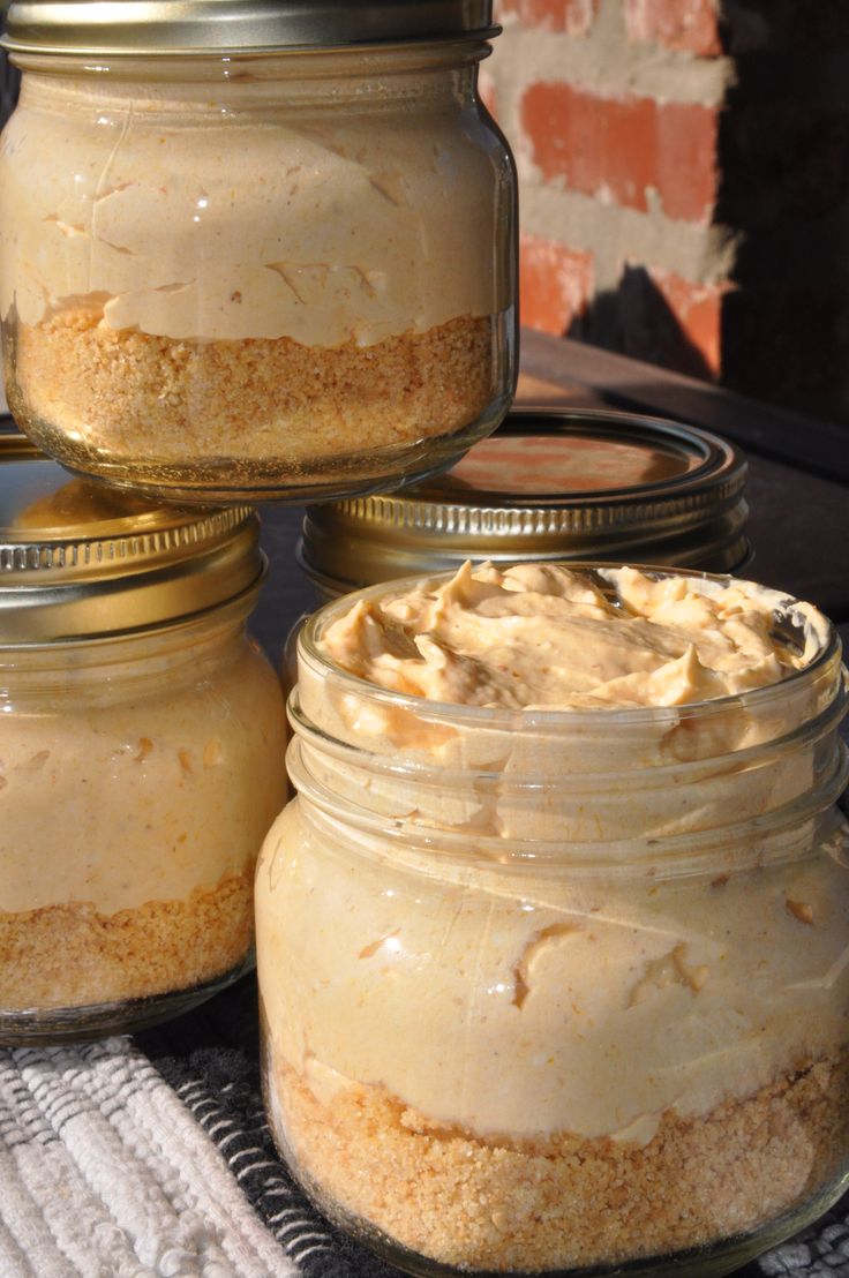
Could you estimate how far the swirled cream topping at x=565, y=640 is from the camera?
0.359m.

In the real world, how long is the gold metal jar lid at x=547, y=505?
0.072m.

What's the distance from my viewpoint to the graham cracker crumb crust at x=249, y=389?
0.381m.

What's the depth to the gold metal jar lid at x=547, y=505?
0.415m.

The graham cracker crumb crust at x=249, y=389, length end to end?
0.069m.

